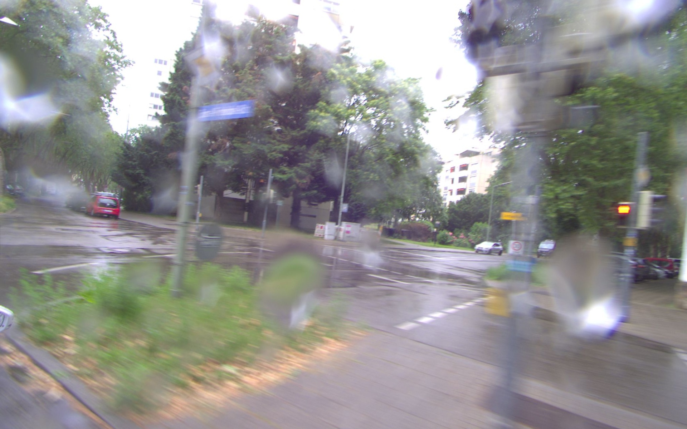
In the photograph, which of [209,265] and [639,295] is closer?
[209,265]

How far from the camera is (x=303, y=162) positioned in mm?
29977

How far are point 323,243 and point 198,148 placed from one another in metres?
12.4

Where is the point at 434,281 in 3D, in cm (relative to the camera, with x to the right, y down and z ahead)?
(308, 191, 1218)

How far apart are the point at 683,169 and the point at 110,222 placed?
171 feet

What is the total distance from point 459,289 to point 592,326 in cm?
374

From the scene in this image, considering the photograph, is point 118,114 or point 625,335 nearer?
point 625,335

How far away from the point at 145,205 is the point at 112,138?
5211 centimetres

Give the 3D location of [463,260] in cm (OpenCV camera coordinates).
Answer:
(815, 241, 2421)

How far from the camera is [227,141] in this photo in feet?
88.9

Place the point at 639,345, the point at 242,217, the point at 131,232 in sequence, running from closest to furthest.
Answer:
the point at 639,345 < the point at 131,232 < the point at 242,217

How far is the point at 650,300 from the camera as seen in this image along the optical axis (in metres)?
12.3

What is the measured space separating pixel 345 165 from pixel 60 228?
62.9ft

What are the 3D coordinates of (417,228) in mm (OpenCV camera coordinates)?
(10357, 627, 50281)

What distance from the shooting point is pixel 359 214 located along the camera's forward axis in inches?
1763

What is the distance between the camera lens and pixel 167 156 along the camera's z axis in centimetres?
3164

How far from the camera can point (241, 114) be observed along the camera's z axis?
13.9 ft

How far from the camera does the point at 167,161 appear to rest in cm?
3366

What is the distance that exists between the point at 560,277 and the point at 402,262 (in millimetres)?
6780

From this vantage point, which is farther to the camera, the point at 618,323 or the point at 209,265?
the point at 618,323

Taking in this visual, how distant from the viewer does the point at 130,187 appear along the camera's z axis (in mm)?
32972

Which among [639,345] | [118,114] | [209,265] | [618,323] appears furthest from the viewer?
[118,114]

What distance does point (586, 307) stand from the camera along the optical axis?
10.2 metres
